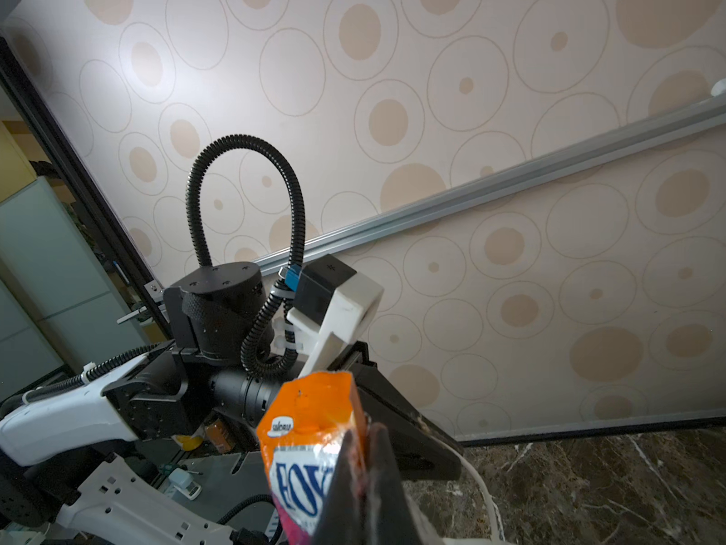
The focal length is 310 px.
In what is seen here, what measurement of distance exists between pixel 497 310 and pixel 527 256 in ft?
0.324

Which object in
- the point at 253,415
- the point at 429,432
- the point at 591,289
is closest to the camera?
the point at 429,432

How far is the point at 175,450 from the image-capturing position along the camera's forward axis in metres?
0.902

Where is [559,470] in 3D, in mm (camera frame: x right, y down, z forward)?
(307, 290, 475)

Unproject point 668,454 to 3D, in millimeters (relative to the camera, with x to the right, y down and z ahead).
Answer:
(443, 247, 438)

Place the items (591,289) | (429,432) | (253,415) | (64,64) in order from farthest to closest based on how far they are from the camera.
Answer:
(64,64), (591,289), (253,415), (429,432)

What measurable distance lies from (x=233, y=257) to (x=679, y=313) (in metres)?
0.753

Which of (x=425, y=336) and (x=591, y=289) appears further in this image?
(x=425, y=336)

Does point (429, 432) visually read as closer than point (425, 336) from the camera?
Yes

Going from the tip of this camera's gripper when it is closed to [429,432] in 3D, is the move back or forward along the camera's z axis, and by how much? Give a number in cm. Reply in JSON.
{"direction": "forward", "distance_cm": 9.9}

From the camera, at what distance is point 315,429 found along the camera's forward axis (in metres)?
0.091

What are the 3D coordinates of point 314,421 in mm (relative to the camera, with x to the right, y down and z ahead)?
(-15, 42, 93)

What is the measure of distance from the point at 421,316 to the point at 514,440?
0.293 meters

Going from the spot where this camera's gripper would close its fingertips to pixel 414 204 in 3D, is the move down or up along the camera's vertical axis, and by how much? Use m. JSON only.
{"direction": "up", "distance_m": 0.147}

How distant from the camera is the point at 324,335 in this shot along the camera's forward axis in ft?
0.603

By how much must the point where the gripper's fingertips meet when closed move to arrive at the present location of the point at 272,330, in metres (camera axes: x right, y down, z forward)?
(-0.071, -0.007, 0.146)

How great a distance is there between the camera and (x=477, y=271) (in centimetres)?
50.0

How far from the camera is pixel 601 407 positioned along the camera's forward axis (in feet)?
1.783

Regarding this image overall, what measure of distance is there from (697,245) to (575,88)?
0.269 m

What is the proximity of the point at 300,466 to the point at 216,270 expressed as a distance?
197 mm

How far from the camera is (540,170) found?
402mm

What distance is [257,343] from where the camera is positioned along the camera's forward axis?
22.0 cm

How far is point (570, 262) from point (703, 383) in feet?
0.972

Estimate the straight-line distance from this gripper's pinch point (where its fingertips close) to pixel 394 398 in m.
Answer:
0.122

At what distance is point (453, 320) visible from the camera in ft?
1.783

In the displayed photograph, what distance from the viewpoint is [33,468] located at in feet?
1.059

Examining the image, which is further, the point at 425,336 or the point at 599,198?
the point at 425,336
